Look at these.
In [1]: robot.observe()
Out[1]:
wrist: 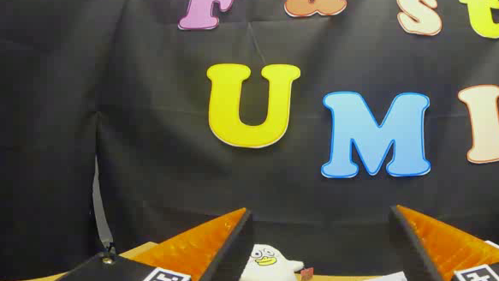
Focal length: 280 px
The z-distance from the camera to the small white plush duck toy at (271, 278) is 0.56 metres.
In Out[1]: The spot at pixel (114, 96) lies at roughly 1.04 metres from the camera.
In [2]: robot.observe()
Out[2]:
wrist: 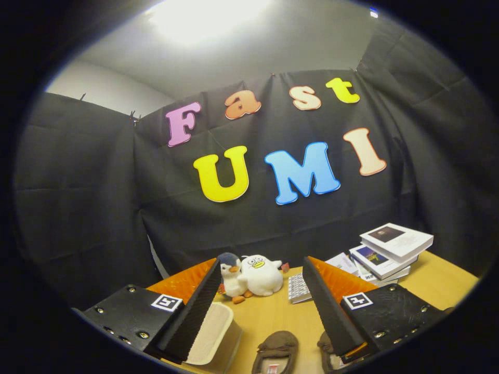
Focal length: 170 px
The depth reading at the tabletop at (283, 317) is 0.37 metres.
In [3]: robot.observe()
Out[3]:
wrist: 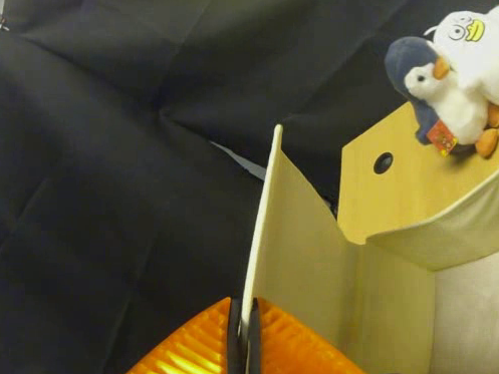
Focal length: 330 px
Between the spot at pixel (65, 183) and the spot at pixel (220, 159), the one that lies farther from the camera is the spot at pixel (220, 159).
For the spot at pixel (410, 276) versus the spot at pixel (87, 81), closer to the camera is the spot at pixel (410, 276).
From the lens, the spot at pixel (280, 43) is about 0.74 metres away.
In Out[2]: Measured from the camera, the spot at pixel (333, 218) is 0.78 metres away.
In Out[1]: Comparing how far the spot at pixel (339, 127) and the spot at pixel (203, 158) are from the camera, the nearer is the spot at pixel (339, 127).
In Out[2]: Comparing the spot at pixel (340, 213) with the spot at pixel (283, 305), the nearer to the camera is the spot at pixel (283, 305).
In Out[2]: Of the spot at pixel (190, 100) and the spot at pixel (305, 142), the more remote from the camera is the spot at pixel (190, 100).
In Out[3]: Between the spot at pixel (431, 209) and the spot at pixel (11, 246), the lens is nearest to the spot at pixel (431, 209).
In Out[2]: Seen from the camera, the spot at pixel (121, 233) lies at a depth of 0.77 metres.
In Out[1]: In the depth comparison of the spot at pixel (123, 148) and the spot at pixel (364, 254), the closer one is the spot at pixel (364, 254).
